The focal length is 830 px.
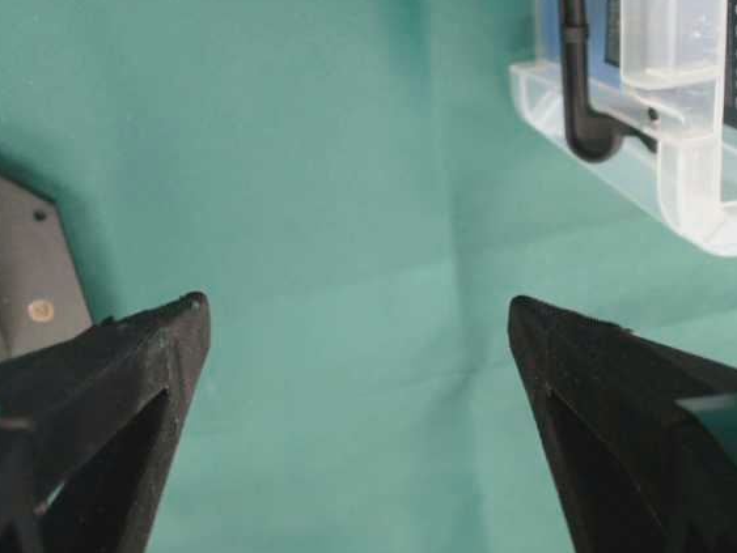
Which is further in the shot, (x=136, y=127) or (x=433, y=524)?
(x=433, y=524)

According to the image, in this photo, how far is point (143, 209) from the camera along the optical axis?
0.386 m

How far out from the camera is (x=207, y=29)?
0.360 metres

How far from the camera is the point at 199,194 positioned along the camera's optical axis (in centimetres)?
38.9

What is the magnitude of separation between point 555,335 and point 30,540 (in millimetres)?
83

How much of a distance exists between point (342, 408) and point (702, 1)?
287 mm

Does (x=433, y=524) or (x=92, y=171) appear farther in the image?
(x=433, y=524)

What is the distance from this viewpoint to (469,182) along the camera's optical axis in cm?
41.5

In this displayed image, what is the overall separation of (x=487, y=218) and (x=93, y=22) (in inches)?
8.16

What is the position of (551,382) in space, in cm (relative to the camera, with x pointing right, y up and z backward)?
(3.1, -1.8, -14.1)

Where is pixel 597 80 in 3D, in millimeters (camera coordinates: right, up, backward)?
(86, 74, -316)

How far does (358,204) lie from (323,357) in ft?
0.281

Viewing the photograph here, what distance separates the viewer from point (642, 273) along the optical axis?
459 mm

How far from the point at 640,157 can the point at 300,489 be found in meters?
0.275

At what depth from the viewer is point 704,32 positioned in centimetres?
23.5

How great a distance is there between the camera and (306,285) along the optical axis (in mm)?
419

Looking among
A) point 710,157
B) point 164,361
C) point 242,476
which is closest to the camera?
point 164,361

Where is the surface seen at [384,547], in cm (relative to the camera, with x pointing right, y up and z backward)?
(0.9, -16.3, -50.0)

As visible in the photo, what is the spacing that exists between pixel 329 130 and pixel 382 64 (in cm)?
3.9

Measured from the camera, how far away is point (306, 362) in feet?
1.434

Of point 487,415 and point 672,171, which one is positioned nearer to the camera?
point 672,171

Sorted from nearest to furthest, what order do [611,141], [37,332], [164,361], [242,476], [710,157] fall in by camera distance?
[164,361] < [710,157] < [611,141] < [37,332] < [242,476]

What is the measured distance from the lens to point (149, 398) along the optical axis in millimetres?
133
